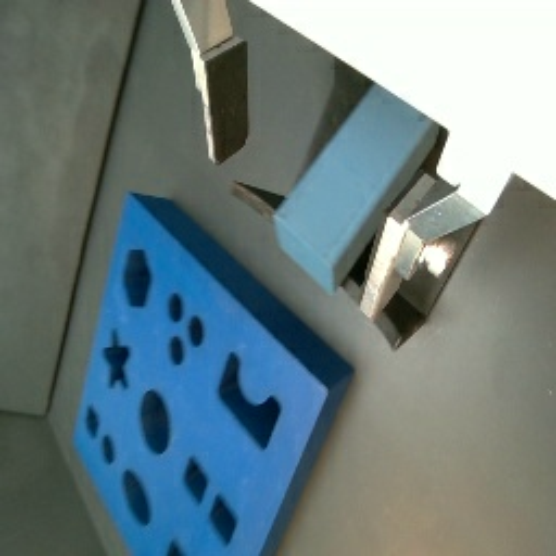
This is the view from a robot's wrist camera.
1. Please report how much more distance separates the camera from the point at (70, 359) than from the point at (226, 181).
6.5 inches
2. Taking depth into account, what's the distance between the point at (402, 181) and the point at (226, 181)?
6.6 inches
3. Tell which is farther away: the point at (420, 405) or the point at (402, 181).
the point at (420, 405)
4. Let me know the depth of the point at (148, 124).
14.5 inches
